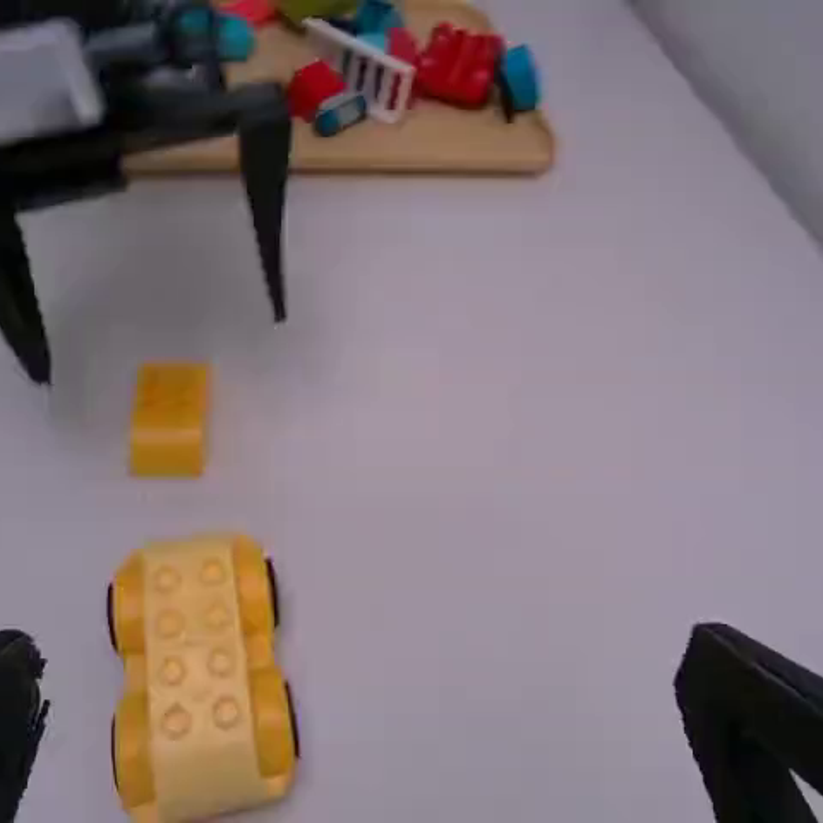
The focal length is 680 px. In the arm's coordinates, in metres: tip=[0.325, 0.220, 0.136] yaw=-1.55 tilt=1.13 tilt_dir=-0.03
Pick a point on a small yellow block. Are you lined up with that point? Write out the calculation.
Small yellow block: at (168, 432)
Where the gripper would land if lowered straight down: below the picture
Error right in the picture ≈ -0.069 m
Error up in the picture ≈ 0.147 m
Picture right, in the arm's axes = (cos(yaw), sin(yaw)) = (cos(-1.55), sin(-1.55)) = (0.021, -1.000)
Picture up, in the arm's axes = (-sin(yaw), cos(yaw)) = (1.000, 0.021)
Move = error right × picture right + error up × picture up = -0.069 × (0.021, -1.000) + 0.147 × (1.000, 0.021) = (0.146, 0.072) m
Goal = tip + move = (0.325, 0.220) + (0.146, 0.072) = (0.471, 0.292) m
Distance to move = √(0.146² + 0.072²) = 0.163 m
Lined up (within 0.02 m)? 0.163 ≥ 0.02, so no
